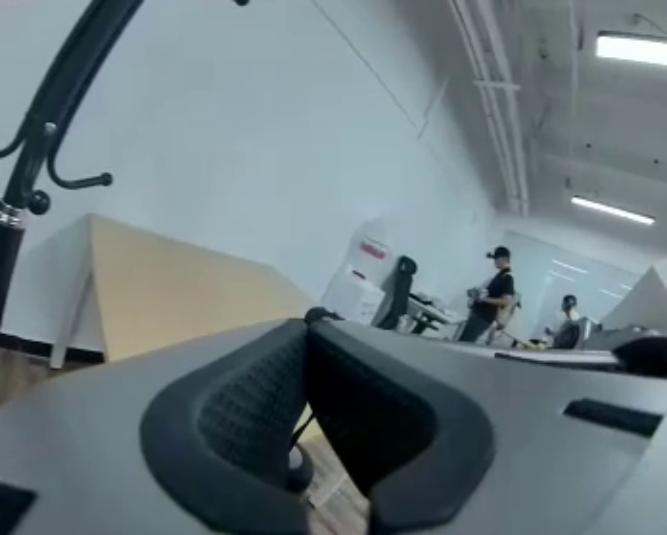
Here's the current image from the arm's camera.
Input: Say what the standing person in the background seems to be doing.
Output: Holding something in their hands, possibly operating a device.
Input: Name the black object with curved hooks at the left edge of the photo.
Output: A coat rack.
Input: From the black metal coat rack at <87, 45>, how far is the spot at <207, 2>? Use a full sentence.
Output: The black metal coat rack at <87, 45> and the spot at <207, 2> sit about 106 cm from each other.
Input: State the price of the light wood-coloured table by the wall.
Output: Can't tell from the photo.
Input: Can you measure the spot at <265, 100> to the spot at <470, 217>? Use a full sentence.
Output: The distance from the spot at <265, 100> to the spot at <470, 217> is 383 cm.
Input: Which one is farther, camera-wise: the spot at <384, 106> or the black metal coat rack at <87, 45>? Use a full sentence.
Output: Between the spot at <384, 106> and the black metal coat rack at <87, 45>, the greater distance from the camera belongs to the spot at <384, 106>.
Input: Could you estimate how far the spot at <470, 37> is from the camera? Use a full sentence.
Output: The distance between the camera and the spot at <470, 37> comes out to 165 cm.
